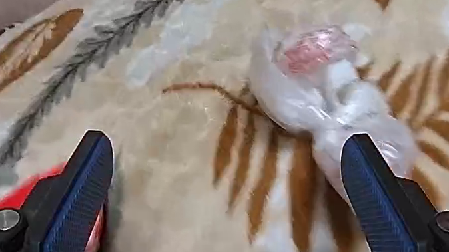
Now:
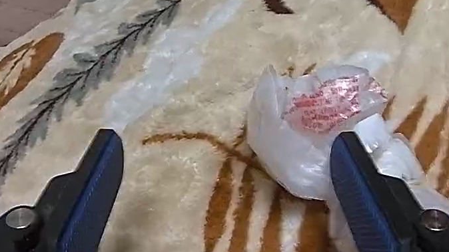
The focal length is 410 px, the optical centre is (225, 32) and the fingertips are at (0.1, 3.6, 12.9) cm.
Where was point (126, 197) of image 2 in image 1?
[148, 133]
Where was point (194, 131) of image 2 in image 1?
[206, 83]
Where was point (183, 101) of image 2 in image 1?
[196, 58]
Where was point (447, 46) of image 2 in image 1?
[421, 21]
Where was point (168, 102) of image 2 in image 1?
[184, 58]
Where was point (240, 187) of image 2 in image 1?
[244, 128]
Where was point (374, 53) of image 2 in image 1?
[359, 25]
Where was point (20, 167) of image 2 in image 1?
[47, 122]
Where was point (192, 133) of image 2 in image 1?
[204, 84]
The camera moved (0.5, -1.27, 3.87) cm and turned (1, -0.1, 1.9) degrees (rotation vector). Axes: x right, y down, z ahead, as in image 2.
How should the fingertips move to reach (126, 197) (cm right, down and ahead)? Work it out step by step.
Match in image 1: (148, 133)
Lens distortion: too large to triangulate
Depth ≈ 16.5 cm
Right of the camera ≈ -4.4 cm
Down from the camera ≈ 7.2 cm
From the fingertips = (right, down, depth) − fingertips = (-4.4, 7.2, 16.5) − (0.1, 3.6, 12.9) = (-4.5, 3.6, 3.6) cm
If I closed now, would that point be between the fingertips? no
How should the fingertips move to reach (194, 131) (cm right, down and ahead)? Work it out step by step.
Match in image 1: (206, 83)
Lens distortion: small
Corrected for the turn = (206, 83) rotated by (-1, 0.1, -1.9) degrees = (208, 91)
Shift in y = 91 − 131 = -40 px
Pixels from centre = 91 − 32 = 59 px
Depth = (focal length × move down − pixels from centre × move ahead) ÷ shift = (410 × (-1.27) − 59 × 3.87) ÷ (-40) = (-520.7 − 228.33) ÷ (-40) = -749.03 ÷ (-40) = 18.7 cm
Right of the camera ≈ -1.5 cm
Down from the camera ≈ 4.7 cm
From the fingertips = (right, down, depth) − fingertips = (-1.5, 4.7, 18.7) − (0.1, 3.6, 12.9) = (-1.6, 1.1, 5.8) cm
If I closed now, would that point be between the fingertips? no
